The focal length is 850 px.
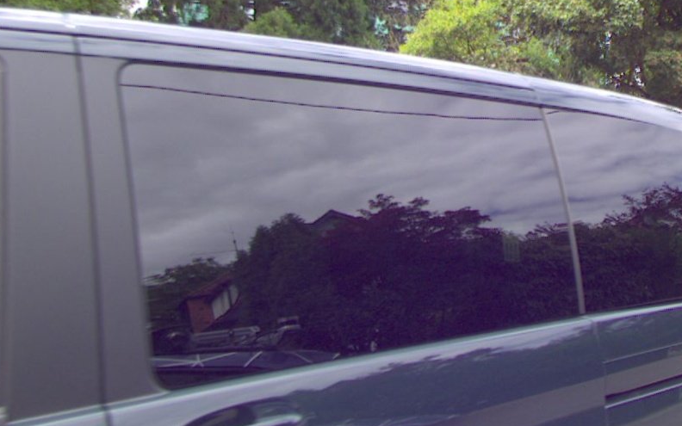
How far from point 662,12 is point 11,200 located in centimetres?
1395

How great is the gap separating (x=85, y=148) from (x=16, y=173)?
11 centimetres

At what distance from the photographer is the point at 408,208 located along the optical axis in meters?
1.95

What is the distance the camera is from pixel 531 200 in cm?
202

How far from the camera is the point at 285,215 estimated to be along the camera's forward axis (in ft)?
5.50

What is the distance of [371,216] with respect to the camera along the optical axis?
5.86 ft

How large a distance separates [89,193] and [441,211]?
839mm

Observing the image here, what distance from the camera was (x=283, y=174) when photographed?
1.80 meters

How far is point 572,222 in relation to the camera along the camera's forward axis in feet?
6.94

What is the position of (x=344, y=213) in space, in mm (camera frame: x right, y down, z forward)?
(8, 1, 1749)

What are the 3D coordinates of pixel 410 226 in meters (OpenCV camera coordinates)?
(0.16, 0.03, 2.01)

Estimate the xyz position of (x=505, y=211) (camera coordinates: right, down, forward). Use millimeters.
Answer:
(387, -5, 1992)

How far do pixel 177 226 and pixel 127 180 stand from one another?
139 mm

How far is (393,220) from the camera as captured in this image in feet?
6.44

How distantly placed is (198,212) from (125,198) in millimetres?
170

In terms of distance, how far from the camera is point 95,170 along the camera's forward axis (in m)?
1.52

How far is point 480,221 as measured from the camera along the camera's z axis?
200 centimetres

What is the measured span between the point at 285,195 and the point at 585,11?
34.0ft
